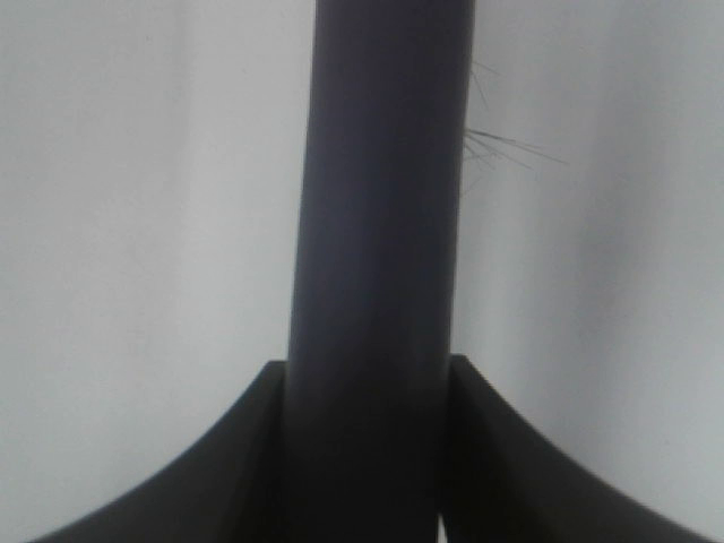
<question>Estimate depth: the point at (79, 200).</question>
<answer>27 cm</answer>
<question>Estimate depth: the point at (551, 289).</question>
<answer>30 cm</answer>
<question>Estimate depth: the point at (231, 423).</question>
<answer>9 cm</answer>
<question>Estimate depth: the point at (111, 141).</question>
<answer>27 cm</answer>
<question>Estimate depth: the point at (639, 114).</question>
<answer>30 cm</answer>
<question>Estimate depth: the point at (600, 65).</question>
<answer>29 cm</answer>
